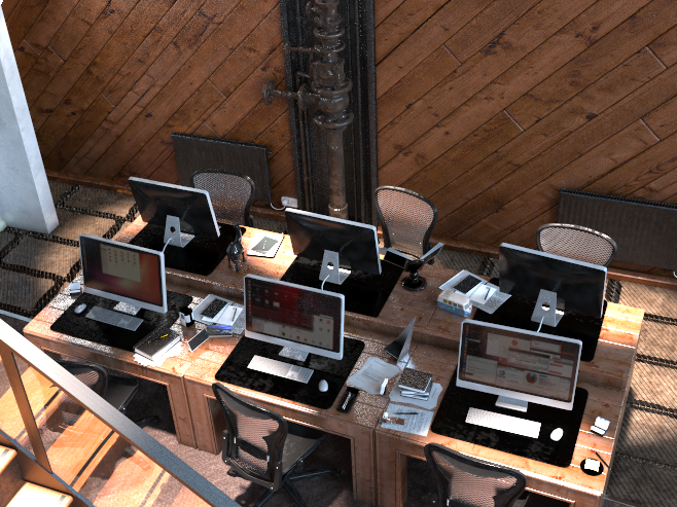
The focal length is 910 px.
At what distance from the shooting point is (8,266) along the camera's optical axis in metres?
8.50

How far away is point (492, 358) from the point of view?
5.66 m

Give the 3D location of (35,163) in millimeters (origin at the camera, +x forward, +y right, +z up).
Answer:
(8513, -2865, 856)

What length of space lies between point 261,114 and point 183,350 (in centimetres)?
283

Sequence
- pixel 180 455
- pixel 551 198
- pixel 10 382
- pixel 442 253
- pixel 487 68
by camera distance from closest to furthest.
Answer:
pixel 10 382 < pixel 180 455 < pixel 487 68 < pixel 551 198 < pixel 442 253

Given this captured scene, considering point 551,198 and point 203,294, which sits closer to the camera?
point 203,294

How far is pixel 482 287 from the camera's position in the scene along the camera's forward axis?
22.1ft

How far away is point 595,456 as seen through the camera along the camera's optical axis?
5448mm

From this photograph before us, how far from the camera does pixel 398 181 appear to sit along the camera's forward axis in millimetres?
8246

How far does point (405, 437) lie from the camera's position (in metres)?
5.62

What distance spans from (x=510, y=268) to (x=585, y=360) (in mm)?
782

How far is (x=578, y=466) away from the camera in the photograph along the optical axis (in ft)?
17.7

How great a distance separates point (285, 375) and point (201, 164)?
339 centimetres

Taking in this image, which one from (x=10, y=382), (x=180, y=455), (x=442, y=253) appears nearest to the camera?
(x=10, y=382)

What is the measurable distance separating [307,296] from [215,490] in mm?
2198

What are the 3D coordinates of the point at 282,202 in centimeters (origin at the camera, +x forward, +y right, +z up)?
(879, -54, 50)

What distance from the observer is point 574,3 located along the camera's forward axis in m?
6.78

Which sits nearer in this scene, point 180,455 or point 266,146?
point 180,455

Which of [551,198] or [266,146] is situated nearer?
[551,198]

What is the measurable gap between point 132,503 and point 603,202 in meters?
4.85

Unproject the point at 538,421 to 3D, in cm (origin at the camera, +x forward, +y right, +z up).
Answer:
(568, 123, -103)

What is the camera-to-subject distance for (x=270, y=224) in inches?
349

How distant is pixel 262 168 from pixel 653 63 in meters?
3.58
